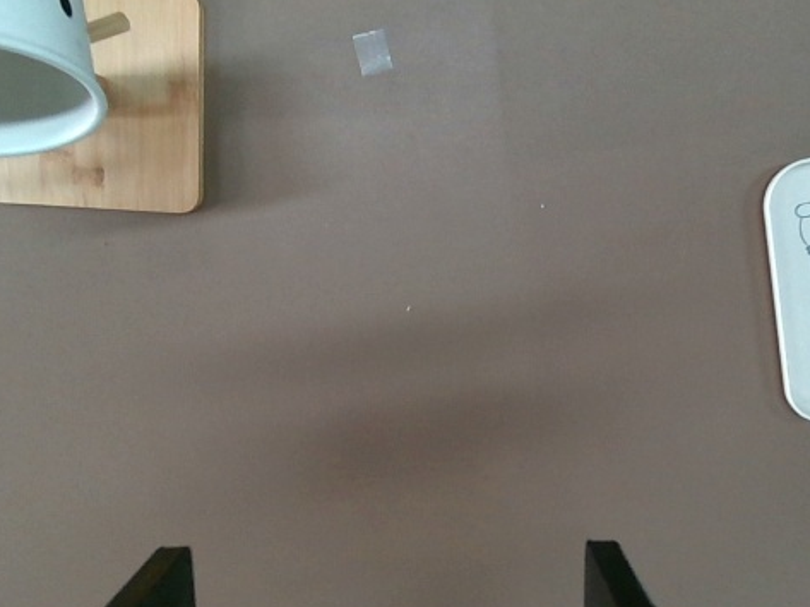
[request] quick check: the small pale scrap left or right of the tool tip
A. right B. left
[reply] B
[request] How far forward must the end effector still travel before its fingertips come level with the small pale scrap?
A. 696 mm B. 353 mm C. 179 mm
[reply] B
[request] Up or down, and how much, to bring the fingers in line with the small pale scrap in the wrist camera picture?
A. up by 230 mm B. down by 230 mm
[reply] A
